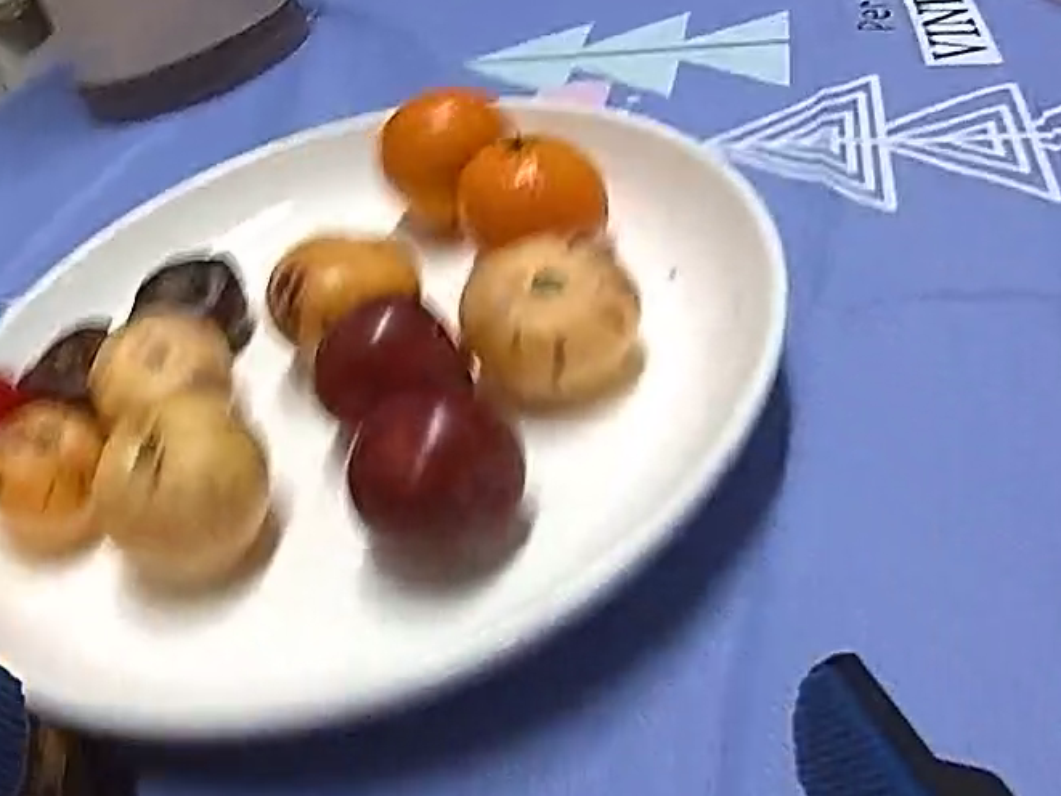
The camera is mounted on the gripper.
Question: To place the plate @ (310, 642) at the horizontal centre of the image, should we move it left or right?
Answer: right

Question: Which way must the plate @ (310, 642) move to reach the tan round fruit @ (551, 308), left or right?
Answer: right

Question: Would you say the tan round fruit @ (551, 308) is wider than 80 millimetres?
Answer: no

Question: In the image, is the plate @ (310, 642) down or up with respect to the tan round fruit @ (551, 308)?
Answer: down

